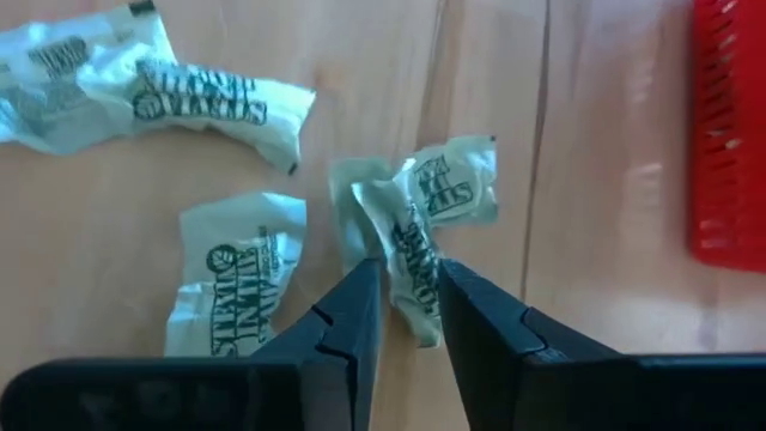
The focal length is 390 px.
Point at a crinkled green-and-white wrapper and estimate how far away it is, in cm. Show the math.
Location: (243, 232)
Edge pixels: (183, 269), (287, 282)
Span in pixels = sqrt((287 - 183)^2 + (282 - 269)^2) = 105 px
Real span: about 2.8 cm
Depth = focal length * real span / span in pixels = 390 * 2.8 / 105 = 10.4 cm
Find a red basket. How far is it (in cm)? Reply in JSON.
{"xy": [727, 235], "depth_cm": 13.5}
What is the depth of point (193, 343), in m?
0.096
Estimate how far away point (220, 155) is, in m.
0.111
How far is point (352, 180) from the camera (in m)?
0.116
